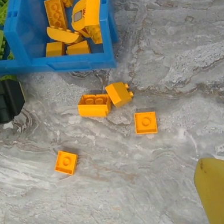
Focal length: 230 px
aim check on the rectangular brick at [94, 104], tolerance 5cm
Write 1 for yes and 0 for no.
0
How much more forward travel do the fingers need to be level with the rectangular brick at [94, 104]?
23.5cm
